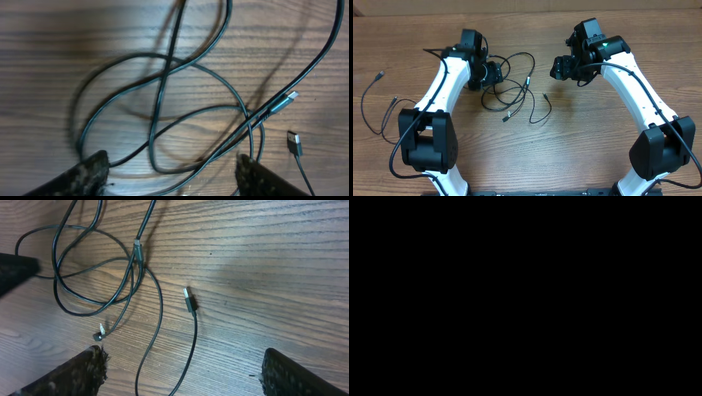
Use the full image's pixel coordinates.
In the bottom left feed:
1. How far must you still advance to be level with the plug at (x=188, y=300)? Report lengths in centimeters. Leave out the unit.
14.6
